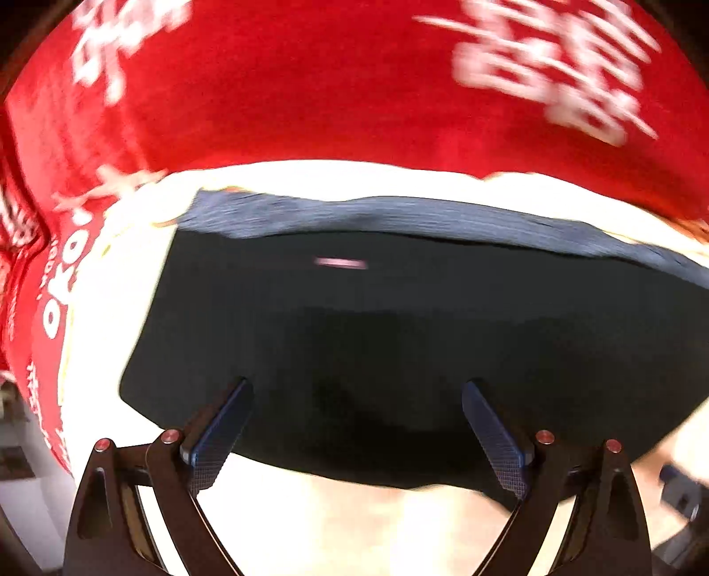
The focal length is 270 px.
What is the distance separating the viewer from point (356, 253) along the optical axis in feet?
0.714

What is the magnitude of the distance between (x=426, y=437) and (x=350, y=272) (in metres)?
0.136

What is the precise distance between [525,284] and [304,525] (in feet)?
0.851

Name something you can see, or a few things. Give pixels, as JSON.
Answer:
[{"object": "cream cloth", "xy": [355, 523]}]

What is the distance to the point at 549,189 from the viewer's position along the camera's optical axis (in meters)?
0.193

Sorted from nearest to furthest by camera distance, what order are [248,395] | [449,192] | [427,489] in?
[248,395] → [427,489] → [449,192]

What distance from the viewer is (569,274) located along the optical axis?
17.5 centimetres

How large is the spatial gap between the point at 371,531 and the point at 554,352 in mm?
192

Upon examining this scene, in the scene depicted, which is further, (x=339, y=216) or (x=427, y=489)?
(x=339, y=216)

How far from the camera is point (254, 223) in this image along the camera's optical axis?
0.787 feet

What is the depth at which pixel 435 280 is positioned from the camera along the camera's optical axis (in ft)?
0.657

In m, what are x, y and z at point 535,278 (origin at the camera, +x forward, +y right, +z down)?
(0.182, 0.145, -0.016)

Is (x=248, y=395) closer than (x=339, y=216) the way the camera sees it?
Yes

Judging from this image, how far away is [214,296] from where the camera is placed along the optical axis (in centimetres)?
23.5

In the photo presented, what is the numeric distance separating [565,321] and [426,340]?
11.6cm

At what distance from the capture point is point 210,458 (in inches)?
2.83

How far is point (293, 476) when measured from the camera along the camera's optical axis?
0.172 metres

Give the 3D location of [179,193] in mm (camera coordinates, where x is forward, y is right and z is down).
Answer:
(270, -214, -128)
